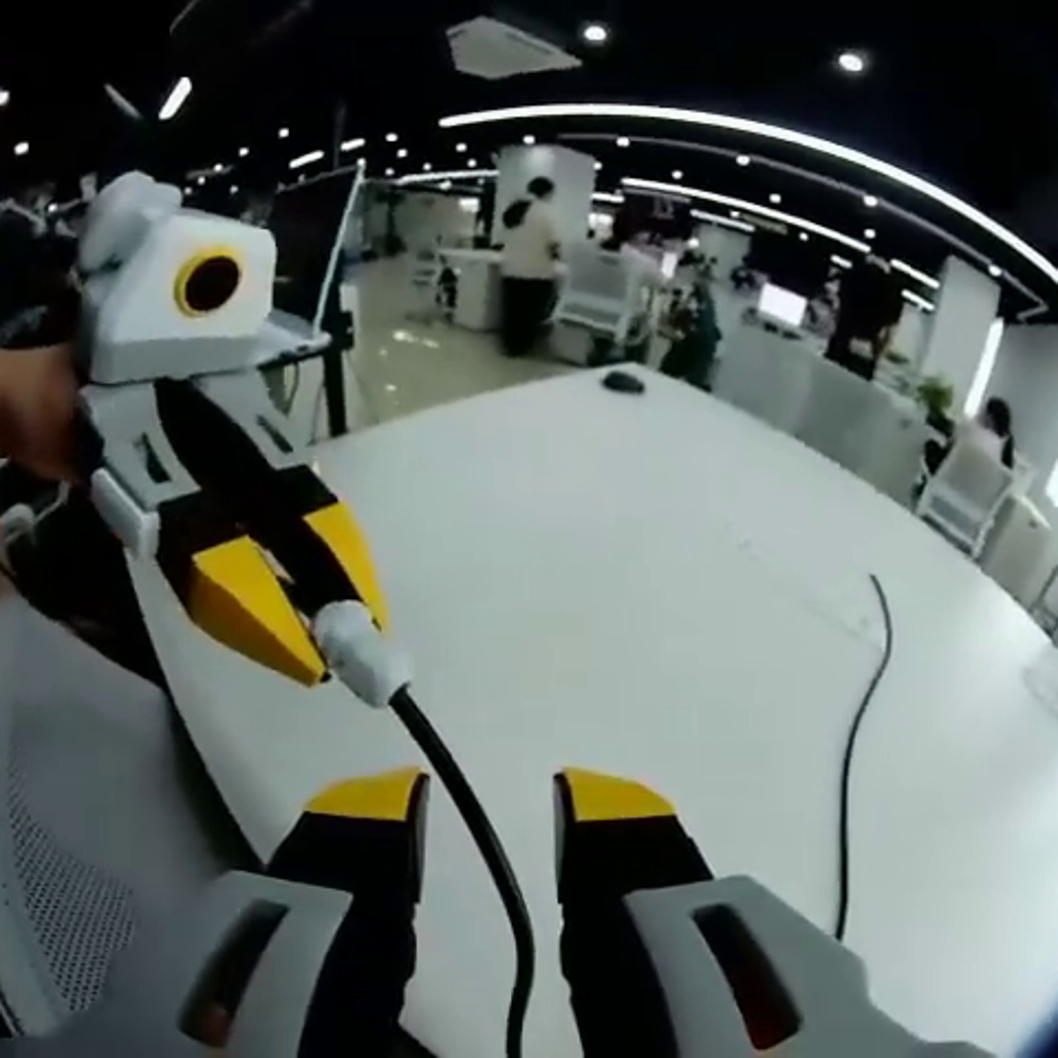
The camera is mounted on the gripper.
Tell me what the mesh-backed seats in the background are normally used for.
Sitting on, such as at a desk.
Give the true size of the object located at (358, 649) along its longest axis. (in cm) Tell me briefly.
3.1 centimetres, roughly.
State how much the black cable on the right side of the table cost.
The photo can't show what that cable cost.
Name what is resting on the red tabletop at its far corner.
A small dark object; the tabletop is white.
